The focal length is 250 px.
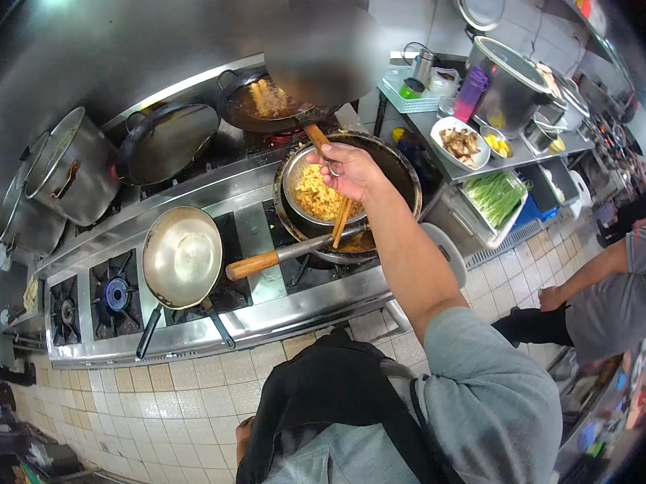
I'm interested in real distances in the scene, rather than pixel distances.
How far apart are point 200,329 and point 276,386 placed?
33.7cm

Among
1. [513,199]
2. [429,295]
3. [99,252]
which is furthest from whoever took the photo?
[513,199]

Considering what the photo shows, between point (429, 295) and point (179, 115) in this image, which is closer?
point (429, 295)

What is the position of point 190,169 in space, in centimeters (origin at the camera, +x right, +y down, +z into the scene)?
(-40.9, -22.6, 67.1)

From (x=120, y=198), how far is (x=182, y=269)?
0.369 metres

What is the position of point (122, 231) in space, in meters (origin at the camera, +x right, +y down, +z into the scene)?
(-0.694, -0.039, 0.657)

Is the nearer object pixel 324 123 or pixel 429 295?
pixel 429 295

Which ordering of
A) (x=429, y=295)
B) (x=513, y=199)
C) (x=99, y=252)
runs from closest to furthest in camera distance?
(x=429, y=295), (x=99, y=252), (x=513, y=199)

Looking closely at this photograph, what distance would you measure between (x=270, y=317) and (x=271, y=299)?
0.051 meters

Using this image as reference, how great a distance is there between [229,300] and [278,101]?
1.993ft

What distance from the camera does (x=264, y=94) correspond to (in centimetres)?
68.3

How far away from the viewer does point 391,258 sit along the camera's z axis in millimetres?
386

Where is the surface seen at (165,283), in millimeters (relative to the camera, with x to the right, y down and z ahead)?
(-453, 121, 607)

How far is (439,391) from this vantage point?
0.637 ft

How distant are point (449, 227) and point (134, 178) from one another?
126.9 cm

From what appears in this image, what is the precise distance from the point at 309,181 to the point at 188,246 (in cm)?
39.5

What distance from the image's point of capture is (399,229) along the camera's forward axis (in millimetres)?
378

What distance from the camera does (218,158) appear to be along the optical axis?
0.689 metres

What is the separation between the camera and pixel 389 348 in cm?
127.3

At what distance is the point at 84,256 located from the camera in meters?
0.639

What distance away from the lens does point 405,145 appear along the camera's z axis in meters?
1.068

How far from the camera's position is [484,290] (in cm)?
138.9
